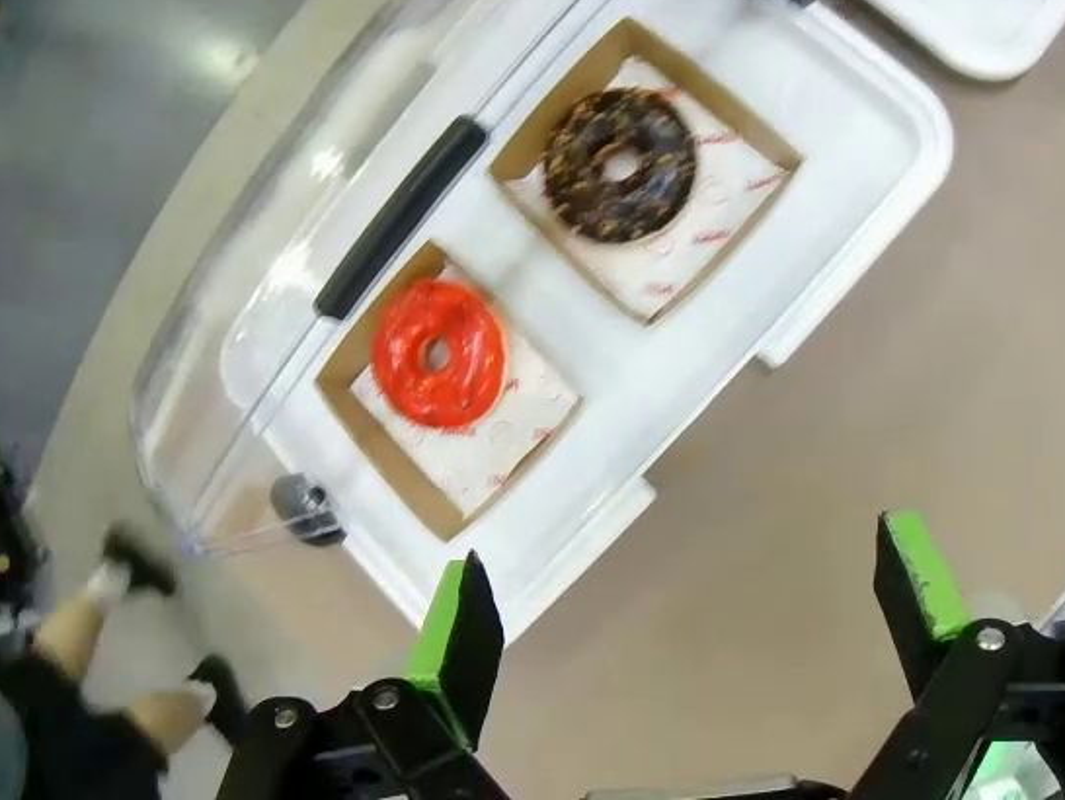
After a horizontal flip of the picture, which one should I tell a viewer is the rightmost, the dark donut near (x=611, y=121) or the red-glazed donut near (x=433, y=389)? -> The red-glazed donut
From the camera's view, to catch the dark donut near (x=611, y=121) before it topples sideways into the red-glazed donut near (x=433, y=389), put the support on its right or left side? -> Left
